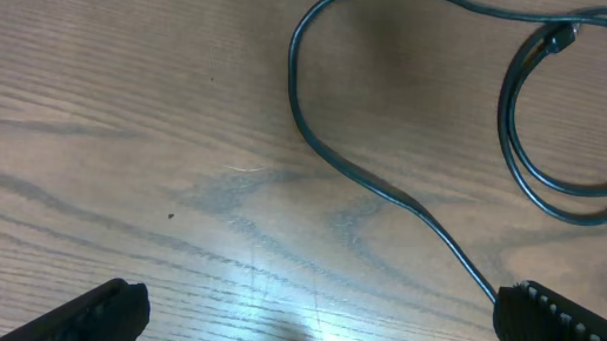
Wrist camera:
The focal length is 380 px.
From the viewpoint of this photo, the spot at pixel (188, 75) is 288 millimetres away.
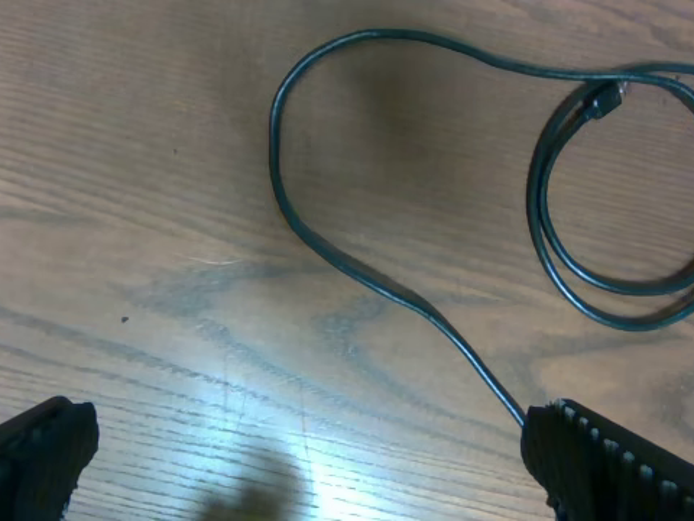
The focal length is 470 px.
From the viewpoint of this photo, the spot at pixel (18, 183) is 266 millimetres away.
